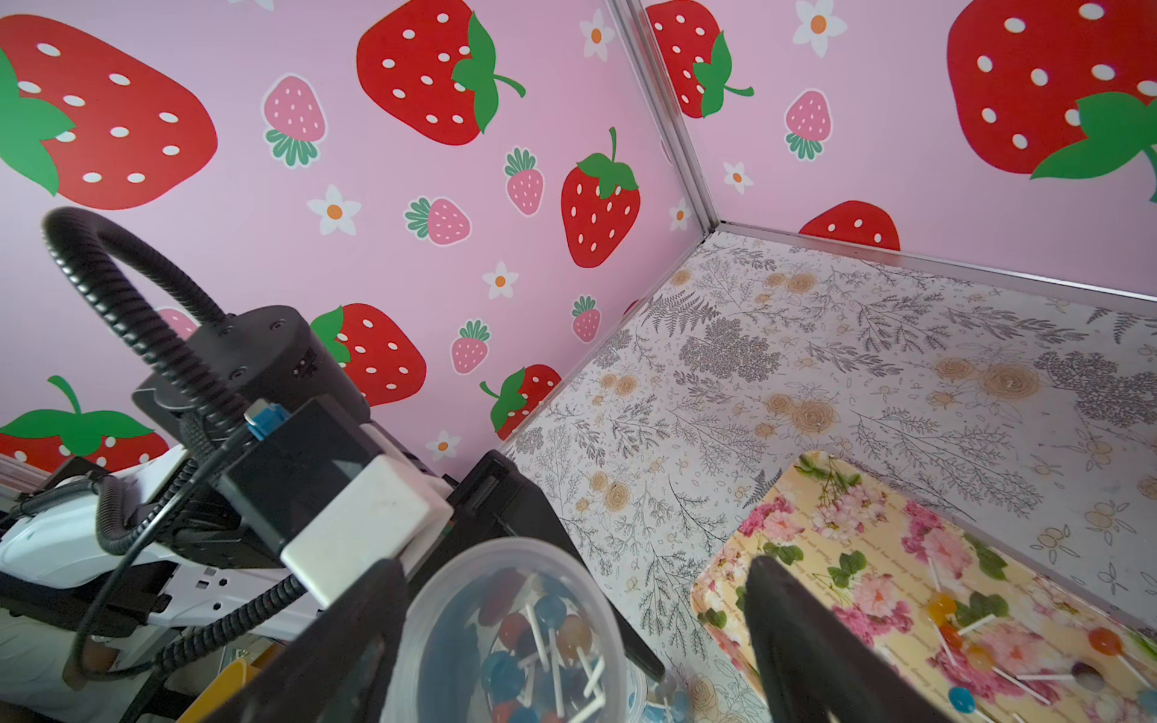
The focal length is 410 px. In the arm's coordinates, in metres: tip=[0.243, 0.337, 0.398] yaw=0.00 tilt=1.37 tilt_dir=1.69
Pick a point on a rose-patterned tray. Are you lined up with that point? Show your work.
Rose-patterned tray: at (853, 538)
Going straight down, the gripper lands at: (604, 609)
Offset right in the picture ≈ 0.094 m
Offset up in the picture ≈ 0.155 m
Picture right, in the arm's axes = (cos(yaw), sin(yaw)) = (cos(0.00), sin(0.00)) = (1.000, 0.000)
Picture up, in the arm's axes = (-sin(yaw), cos(yaw)) = (0.000, 1.000)
Move = offset right × picture right + offset up × picture up = 0.094 × (1.000, 0.000) + 0.155 × (0.000, 1.000) = (0.094, 0.155) m
Goal = tip + move = (0.243, 0.337) + (0.094, 0.155) = (0.337, 0.492) m
Length of the move = √(0.094² + 0.155²) = 0.181 m
Lined up (within 0.02 m)? 0.181 ≥ 0.02, so no
